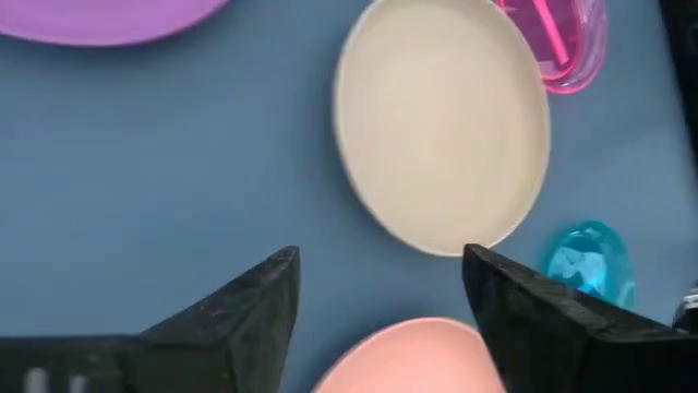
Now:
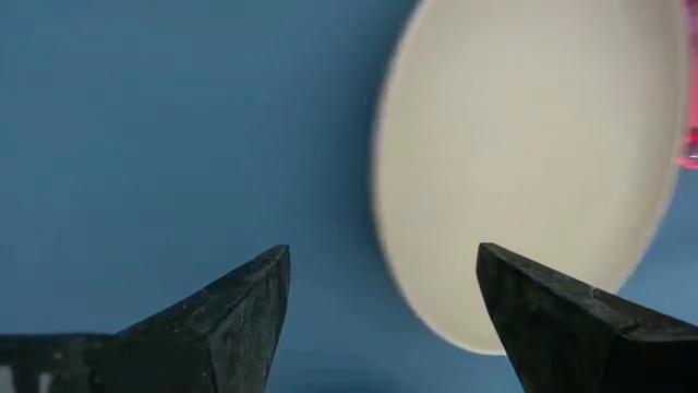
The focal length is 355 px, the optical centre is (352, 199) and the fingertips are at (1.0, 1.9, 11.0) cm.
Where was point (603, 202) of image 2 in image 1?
[508, 135]
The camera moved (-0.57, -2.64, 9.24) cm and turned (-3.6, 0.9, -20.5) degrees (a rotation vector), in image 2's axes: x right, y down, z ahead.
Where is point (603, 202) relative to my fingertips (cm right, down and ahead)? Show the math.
Same point in image 1: (508, 135)
Lens distortion: small
Without the rotation = (508, 135) rotated by (3.6, -0.9, 20.5) degrees = (519, 171)
Disparity in x = 519 - 603 = -84 px
Pixels from centre = 519 - 352 = 167 px
Depth = (focal length · move right - pixels from centre · move ahead) / disparity = (355 · (-0.57) - 167 · 9.24) / (-84) = (-202.35 - 1543.08) / (-84) = -1745.43 / (-84) = 20.8 cm
Right of the camera ≈ 15.0 cm
Down from the camera ≈ 0.2 cm
From the fingertips = (right, down, depth) - fingertips = (15.0, 0.2, 20.8) - (1.0, 1.9, 11.0) = (14.0, -1.7, 9.8) cm
Between the fingers? no
